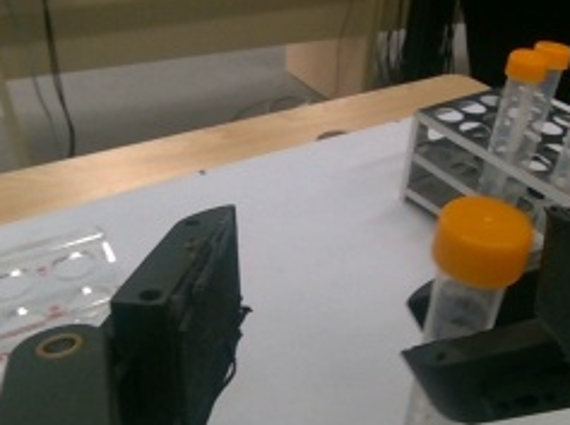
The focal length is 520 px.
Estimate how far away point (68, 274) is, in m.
0.21
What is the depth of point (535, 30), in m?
1.26
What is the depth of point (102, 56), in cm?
140.5
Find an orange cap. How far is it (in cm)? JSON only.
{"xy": [484, 229], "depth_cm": 11.5}
